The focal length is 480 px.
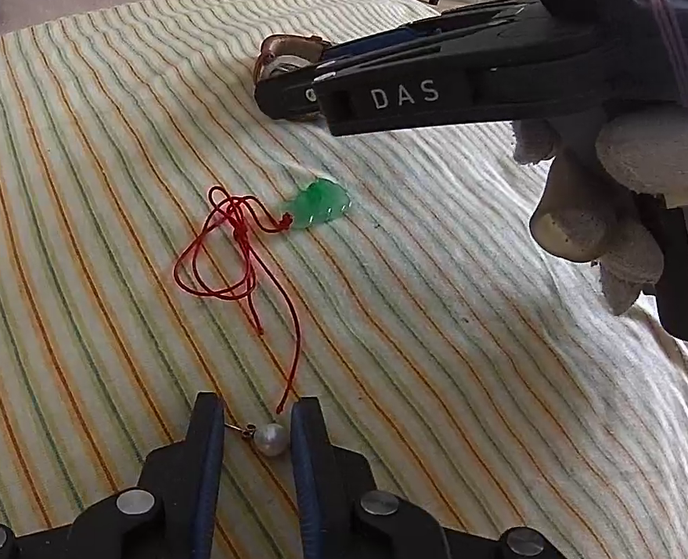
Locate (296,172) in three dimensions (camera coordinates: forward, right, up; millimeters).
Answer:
(185, -18, 42)

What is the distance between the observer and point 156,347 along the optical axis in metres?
0.124

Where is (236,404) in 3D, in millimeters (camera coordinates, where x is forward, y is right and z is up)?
(123, -28, -33)

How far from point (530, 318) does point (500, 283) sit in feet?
0.059

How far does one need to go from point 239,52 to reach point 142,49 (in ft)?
0.169

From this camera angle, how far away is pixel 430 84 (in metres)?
0.116

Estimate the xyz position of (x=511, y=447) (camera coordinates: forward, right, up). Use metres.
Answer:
(0.141, 0.055, -0.052)

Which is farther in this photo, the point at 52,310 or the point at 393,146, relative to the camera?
the point at 393,146

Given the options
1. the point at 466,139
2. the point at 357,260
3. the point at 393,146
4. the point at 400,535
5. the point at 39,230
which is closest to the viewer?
the point at 400,535

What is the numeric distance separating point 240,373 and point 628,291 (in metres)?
0.141

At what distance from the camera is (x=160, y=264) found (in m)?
0.140

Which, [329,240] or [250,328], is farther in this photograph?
[329,240]

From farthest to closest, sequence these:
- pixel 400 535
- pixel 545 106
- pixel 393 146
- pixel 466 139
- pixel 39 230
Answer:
pixel 466 139, pixel 393 146, pixel 39 230, pixel 545 106, pixel 400 535

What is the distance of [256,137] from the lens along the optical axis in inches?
7.59

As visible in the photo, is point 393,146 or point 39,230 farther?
point 393,146

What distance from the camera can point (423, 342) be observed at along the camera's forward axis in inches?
6.12

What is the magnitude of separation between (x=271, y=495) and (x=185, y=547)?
48 mm

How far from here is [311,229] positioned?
6.67 inches

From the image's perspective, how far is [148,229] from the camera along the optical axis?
147 millimetres

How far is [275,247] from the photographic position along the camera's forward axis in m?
0.159

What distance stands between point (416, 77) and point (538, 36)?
0.112 feet

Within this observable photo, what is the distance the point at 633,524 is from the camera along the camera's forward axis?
135 millimetres

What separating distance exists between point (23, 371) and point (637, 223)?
0.191 metres
